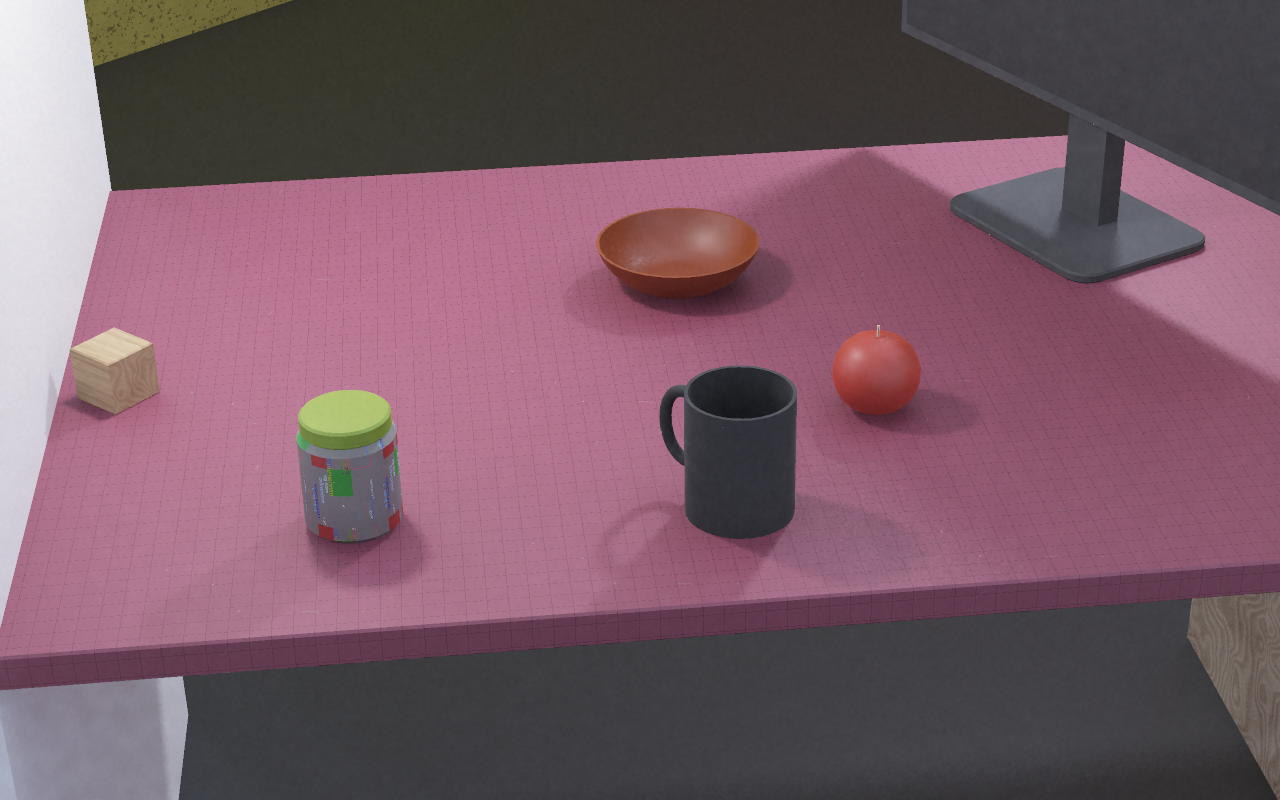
the bowl seen at (677, 250) distance from viewpoint: 7 feet
range to the spot at (879, 269): 7 feet
the jar seen at (349, 466) or the spot at (723, 322) in front: the jar seen at (349, 466)
distance from camera to the spot at (679, 246): 7 feet
the spot at (1103, 229)-the mug seen at (736, 453) closer to camera: the mug seen at (736, 453)
the cube seen at (114, 370) depth (from camera): 6 feet
the spot at (782, 421) distance from lens: 6 feet
proximity winner the spot at (1237, 243) vs the spot at (691, 468): the spot at (691, 468)
